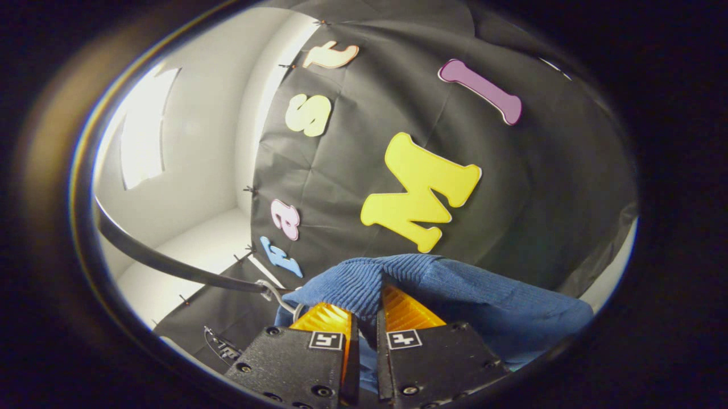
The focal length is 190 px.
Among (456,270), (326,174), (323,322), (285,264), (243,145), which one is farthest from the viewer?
(243,145)

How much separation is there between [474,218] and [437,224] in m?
0.11

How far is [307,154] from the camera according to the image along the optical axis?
2.137ft

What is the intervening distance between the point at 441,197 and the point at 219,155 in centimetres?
217.3

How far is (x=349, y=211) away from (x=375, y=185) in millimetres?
146

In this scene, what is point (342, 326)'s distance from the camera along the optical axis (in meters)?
0.08

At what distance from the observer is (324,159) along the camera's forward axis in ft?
2.04

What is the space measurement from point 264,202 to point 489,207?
3.275ft

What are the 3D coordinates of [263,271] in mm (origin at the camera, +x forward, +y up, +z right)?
(1041, -493, -702)

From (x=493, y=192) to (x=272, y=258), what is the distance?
3.829ft

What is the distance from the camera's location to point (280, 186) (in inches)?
30.67

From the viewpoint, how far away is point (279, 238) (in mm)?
890

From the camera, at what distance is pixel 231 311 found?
76.0 centimetres

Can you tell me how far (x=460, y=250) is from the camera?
1.622 feet

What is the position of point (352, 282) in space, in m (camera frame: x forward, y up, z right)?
(0.121, -0.060, -0.010)

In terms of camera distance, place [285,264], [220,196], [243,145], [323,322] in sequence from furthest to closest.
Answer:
[220,196]
[243,145]
[285,264]
[323,322]

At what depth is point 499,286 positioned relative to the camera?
10.2 centimetres

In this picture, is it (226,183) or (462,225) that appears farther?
(226,183)

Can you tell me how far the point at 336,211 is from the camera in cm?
66.0

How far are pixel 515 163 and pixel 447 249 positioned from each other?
0.36 metres

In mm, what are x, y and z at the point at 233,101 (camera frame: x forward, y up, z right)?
(1180, 1281, -1388)

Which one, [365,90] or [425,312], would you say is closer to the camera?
[425,312]

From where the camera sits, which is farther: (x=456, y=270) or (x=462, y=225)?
(x=462, y=225)
